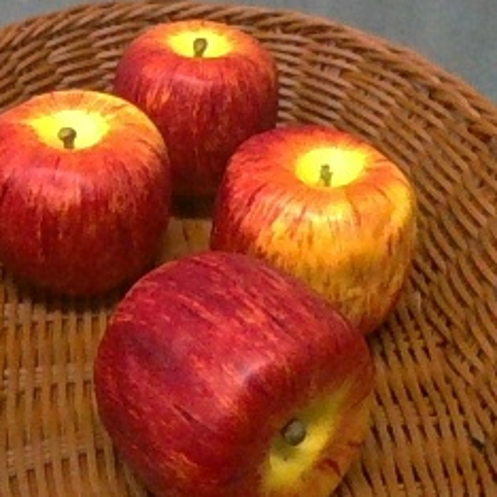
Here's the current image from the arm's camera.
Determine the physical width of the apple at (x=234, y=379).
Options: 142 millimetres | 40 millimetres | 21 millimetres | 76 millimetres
76 millimetres

